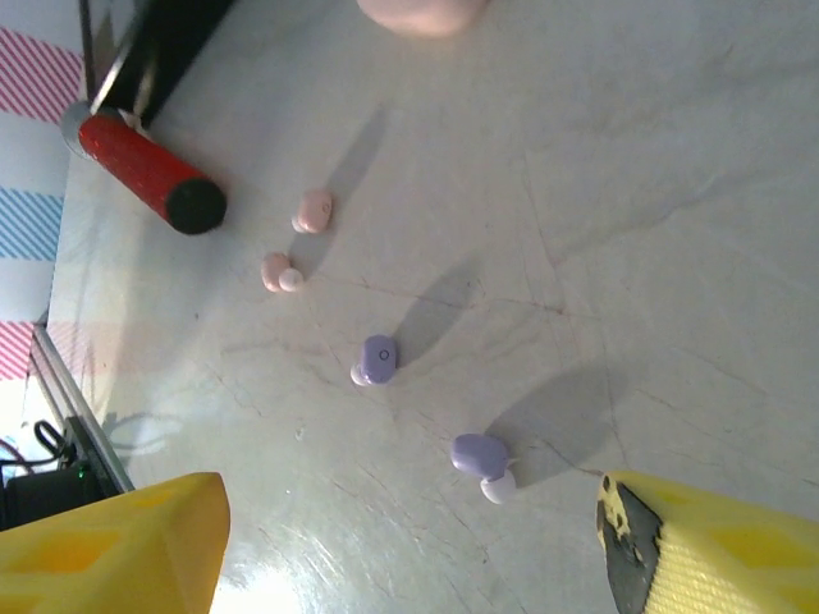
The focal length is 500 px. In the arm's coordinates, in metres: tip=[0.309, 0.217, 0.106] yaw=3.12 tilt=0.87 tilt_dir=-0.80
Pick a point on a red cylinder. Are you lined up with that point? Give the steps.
Red cylinder: pixel (147, 173)
Where the gripper would land, going straight down: (595, 438)
Error right in the picture ~ -0.271 m
Error up in the picture ~ 0.149 m
Picture right, in the arm's axes = (cos(yaw), sin(yaw)) = (cos(3.12), sin(3.12)) = (-1.000, 0.022)
Picture up, in the arm's axes = (-sin(yaw), cos(yaw)) = (-0.022, -1.000)
Move = error right * picture right + error up * picture up = -0.271 * (-1.000, 0.022) + 0.149 * (-0.022, -1.000) = (0.268, -0.155) m
Goal = tip + move = (0.309, 0.217) + (0.268, -0.155) = (0.577, 0.062) m
Distance to move = sqrt(0.268**2 + (-0.155)**2) = 0.310 m
Lined up (within 0.02 m)? 0.310 >= 0.02, so no
